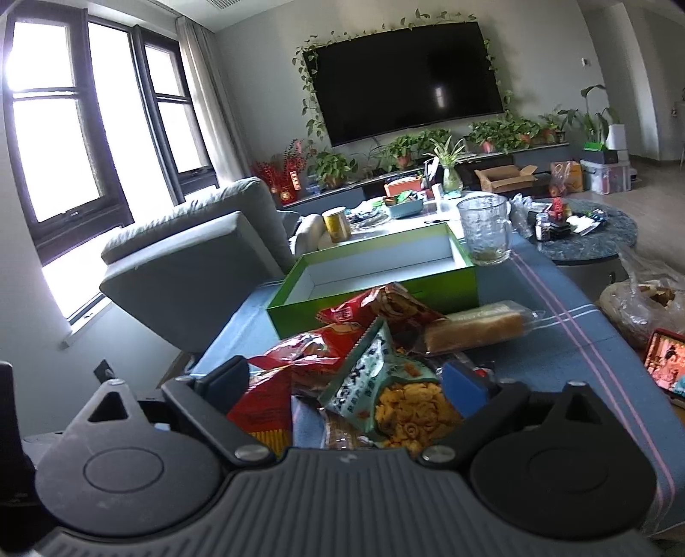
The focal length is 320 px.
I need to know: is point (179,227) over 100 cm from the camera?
nope

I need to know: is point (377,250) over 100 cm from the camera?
nope

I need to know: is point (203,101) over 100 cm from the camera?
yep

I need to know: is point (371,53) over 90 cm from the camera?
yep

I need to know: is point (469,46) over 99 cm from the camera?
yep

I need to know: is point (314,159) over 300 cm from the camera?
nope

